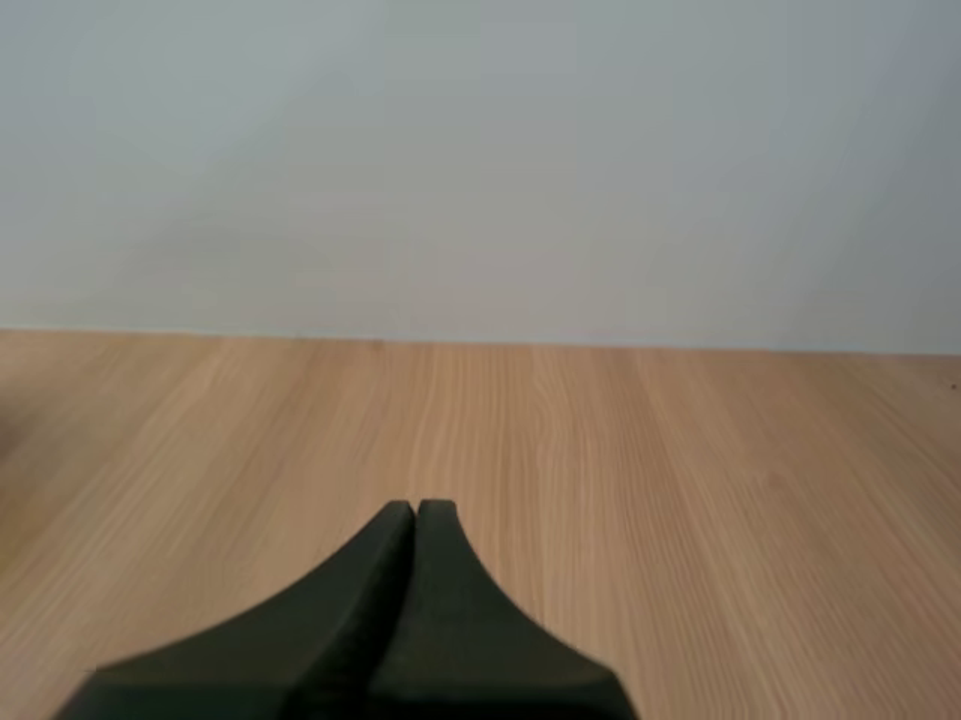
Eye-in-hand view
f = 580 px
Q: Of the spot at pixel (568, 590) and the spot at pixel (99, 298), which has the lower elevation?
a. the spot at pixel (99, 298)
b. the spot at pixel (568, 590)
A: b
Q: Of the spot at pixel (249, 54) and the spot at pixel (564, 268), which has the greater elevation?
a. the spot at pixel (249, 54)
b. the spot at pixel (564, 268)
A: a
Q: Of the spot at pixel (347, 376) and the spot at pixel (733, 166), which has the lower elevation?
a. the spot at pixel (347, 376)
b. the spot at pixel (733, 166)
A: a
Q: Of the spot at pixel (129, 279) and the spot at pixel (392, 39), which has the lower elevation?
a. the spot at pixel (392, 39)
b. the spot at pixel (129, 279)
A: b
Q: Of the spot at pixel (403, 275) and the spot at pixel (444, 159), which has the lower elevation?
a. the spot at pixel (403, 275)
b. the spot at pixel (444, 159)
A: a
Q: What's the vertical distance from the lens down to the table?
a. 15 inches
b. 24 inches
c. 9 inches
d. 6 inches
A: c
